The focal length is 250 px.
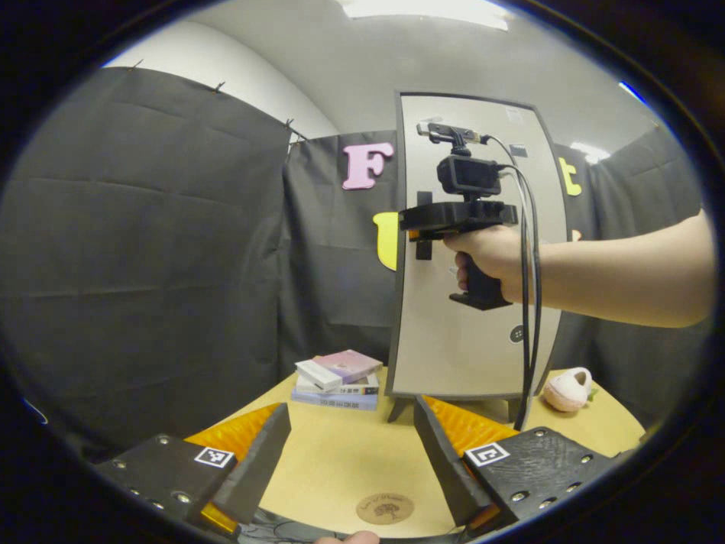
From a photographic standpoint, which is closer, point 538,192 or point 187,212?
point 538,192

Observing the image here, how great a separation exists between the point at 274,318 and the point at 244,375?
0.357 metres

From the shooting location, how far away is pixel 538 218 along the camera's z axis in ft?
1.414

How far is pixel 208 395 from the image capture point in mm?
784

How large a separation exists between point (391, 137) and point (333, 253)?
0.832 metres

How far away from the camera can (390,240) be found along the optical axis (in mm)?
1124

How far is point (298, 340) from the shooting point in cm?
115.0

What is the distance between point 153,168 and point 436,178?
941 millimetres

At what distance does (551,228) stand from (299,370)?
0.828 meters

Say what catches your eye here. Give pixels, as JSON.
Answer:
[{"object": "desk", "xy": [332, 464]}, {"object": "coaster", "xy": [384, 508]}]

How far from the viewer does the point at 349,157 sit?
121.9 cm

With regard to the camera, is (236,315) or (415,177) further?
(236,315)

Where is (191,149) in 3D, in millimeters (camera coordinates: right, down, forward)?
(-690, -584, 696)

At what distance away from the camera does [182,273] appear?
0.738 m

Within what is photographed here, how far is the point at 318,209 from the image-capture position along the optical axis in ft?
3.933

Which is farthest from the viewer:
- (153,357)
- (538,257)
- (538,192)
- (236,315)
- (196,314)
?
(236,315)

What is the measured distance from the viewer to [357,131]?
2.769m

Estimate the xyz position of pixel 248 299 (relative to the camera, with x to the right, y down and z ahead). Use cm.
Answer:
(-51.8, 14.4, 102.1)
